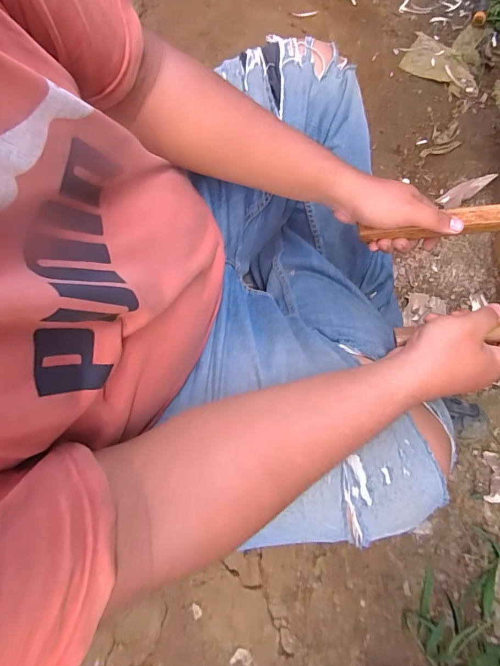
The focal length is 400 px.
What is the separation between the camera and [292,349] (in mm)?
437

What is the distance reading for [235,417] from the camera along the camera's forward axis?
13.83 inches

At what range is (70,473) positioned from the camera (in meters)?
0.302

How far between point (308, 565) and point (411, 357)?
0.411 m

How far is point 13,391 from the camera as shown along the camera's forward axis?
0.859ft

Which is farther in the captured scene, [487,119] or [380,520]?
[487,119]

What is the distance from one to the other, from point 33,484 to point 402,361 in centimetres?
28.2

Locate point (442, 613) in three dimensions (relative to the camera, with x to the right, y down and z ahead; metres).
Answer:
(0.271, 0.369, 0.580)

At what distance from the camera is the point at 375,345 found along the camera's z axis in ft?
1.450

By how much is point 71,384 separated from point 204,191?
0.910ft

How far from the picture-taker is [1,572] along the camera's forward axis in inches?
9.67

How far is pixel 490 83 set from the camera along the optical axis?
0.720m

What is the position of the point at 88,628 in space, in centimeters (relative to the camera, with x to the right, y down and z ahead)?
(-8.4, 16.1, 28.0)

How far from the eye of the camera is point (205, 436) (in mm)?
343

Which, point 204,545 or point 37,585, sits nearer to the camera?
point 37,585

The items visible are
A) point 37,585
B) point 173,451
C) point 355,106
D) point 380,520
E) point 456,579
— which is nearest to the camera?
point 37,585

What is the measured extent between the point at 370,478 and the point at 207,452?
0.157 meters

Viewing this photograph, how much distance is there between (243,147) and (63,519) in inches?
12.97

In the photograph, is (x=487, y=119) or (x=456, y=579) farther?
(x=487, y=119)

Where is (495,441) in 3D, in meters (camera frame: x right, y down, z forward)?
(0.387, 0.161, 0.603)

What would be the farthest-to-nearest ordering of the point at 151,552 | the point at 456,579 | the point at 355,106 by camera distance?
the point at 456,579 > the point at 355,106 > the point at 151,552

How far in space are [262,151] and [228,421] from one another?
0.854ft

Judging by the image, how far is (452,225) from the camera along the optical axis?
0.393 meters
